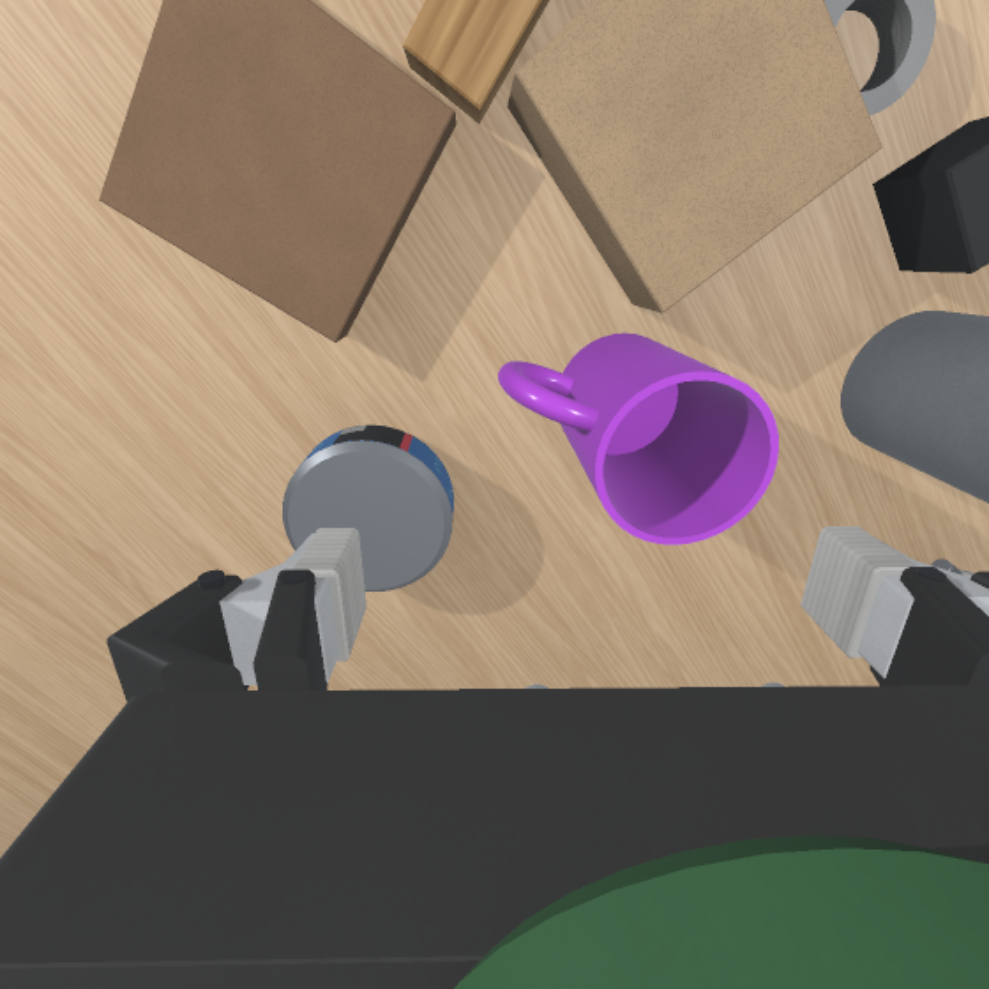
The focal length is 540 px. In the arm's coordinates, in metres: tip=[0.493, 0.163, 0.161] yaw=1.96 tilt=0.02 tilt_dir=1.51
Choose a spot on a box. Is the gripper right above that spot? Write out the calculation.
Box: at (691, 129)
Going straight down, the gripper lands at: (524, 398)
Error right in the picture ≈ 0.054 m
Error up in the picture ≈ 0.111 m
Picture right, in the arm's axes = (cos(yaw), sin(yaw)) = (cos(1.96), sin(1.96)) = (-0.379, 0.925)
Picture up, in the arm's axes = (-sin(yaw), cos(yaw)) = (-0.925, -0.379)
Move = error right × picture right + error up × picture up = 0.054 × (-0.379, 0.925) + 0.111 × (-0.925, -0.379) = (-0.123, 0.008) m
Goal = tip + move = (0.493, 0.163) + (-0.123, 0.008) = (0.370, 0.171) m
Distance to move = √((-0.123)² + 0.008²) = 0.123 m
Lined up (within 0.02 m)? 0.123 ≥ 0.02, so no
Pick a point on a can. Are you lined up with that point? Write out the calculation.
Can: at (375, 500)
Going straight down, the gripper lands at: (524, 398)
Error right in the picture ≈ -0.075 m
Error up in the picture ≈ -0.041 m
Picture right, in the arm's axes = (cos(yaw), sin(yaw)) = (cos(1.96), sin(1.96)) = (-0.379, 0.925)
Picture up, in the arm's axes = (-sin(yaw), cos(yaw)) = (-0.925, -0.379)
Move = error right × picture right + error up × picture up = -0.075 × (-0.379, 0.925) + (-0.041) × (-0.925, -0.379) = (0.066, -0.054) m
Goal = tip + move = (0.493, 0.163) + (0.066, -0.054) = (0.559, 0.109) m
Distance to move = √(0.066² + (-0.054)²) = 0.085 m
Lined up (within 0.02 m)? 0.085 ≥ 0.02, so no
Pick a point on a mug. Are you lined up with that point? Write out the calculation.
Mug: at (664, 444)
Going straight down, the gripper lands at: (524, 398)
Error right in the picture ≈ 0.072 m
Error up in the picture ≈ -0.020 m
Picture right, in the arm's axes = (cos(yaw), sin(yaw)) = (cos(1.96), sin(1.96)) = (-0.379, 0.925)
Picture up, in the arm's axes = (-sin(yaw), cos(yaw)) = (-0.925, -0.379)
Move = error right × picture right + error up × picture up = 0.072 × (-0.379, 0.925) + (-0.020) × (-0.925, -0.379) = (-0.009, 0.074) m
Goal = tip + move = (0.493, 0.163) + (-0.009, 0.074) = (0.484, 0.237) m
Distance to move = √((-0.009)² + 0.074²) = 0.075 m
Lined up (within 0.02 m)? 0.075 ≥ 0.02, so no
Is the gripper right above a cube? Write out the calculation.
Cube: at (940, 203)
Going straight down, the gripper lands at: (524, 398)
Error right in the picture ≈ 0.165 m
Error up in the picture ≈ 0.088 m
Picture right, in the arm's axes = (cos(yaw), sin(yaw)) = (cos(1.96), sin(1.96)) = (-0.379, 0.925)
Picture up, in the arm's axes = (-sin(yaw), cos(yaw)) = (-0.925, -0.379)
Move = error right × picture right + error up × picture up = 0.165 × (-0.379, 0.925) + 0.088 × (-0.925, -0.379) = (-0.144, 0.119) m
Goal = tip + move = (0.493, 0.163) + (-0.144, 0.119) = (0.349, 0.282) m
Distance to move = √((-0.144)² + 0.119²) = 0.187 m
Lined up (within 0.02 m)? 0.187 ≥ 0.02, so no
